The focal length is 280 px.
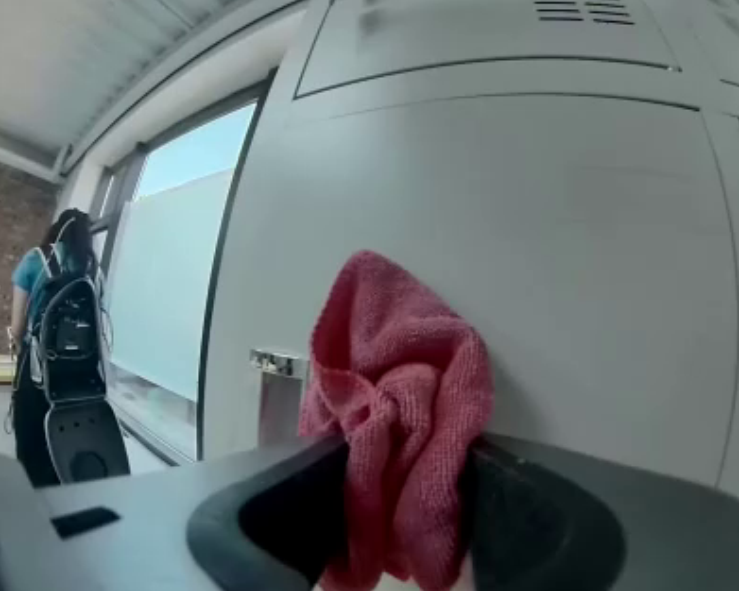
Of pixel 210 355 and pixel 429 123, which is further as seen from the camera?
pixel 210 355

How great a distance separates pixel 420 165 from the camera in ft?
0.446

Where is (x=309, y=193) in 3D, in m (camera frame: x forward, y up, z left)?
(0.163, 0.060, 0.036)

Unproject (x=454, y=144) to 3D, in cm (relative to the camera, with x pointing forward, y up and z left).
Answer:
(13.0, 7.7, -4.2)

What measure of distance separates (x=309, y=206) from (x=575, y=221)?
0.138m

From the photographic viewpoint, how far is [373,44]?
16.8 centimetres

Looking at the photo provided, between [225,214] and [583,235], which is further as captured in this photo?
[225,214]

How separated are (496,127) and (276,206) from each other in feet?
0.439

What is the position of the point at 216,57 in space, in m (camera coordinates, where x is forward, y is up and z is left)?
(1.251, 1.325, 0.898)

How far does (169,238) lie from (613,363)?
2.067 meters

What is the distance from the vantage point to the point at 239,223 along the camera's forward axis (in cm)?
18.5

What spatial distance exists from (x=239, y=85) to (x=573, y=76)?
2046mm

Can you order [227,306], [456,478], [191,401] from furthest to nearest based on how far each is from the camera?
[191,401] → [227,306] → [456,478]

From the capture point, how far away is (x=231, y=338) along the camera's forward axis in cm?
17.1

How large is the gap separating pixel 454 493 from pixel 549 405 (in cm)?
5.3

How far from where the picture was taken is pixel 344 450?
0.086 m

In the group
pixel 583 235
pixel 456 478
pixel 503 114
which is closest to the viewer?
pixel 456 478

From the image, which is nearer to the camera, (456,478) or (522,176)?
(456,478)

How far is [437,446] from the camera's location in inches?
3.21

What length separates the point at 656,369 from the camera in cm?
7.9

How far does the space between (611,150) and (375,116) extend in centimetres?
12.9

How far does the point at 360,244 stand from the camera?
5.60 inches

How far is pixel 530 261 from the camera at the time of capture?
0.353 ft
